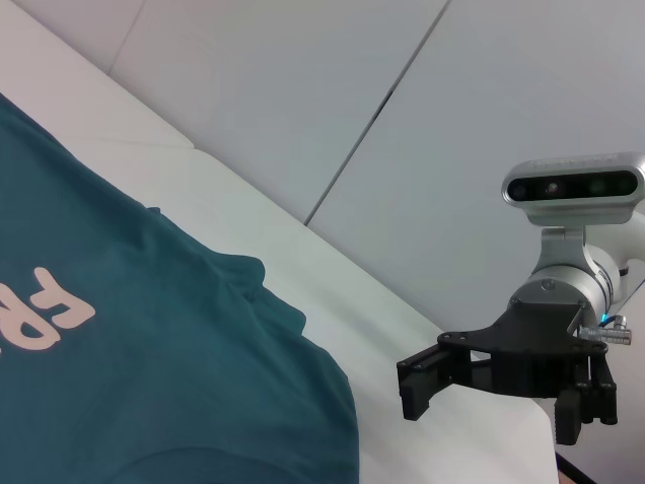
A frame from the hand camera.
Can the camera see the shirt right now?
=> Yep.
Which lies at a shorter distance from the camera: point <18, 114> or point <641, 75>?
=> Point <18, 114> is nearer the lens.
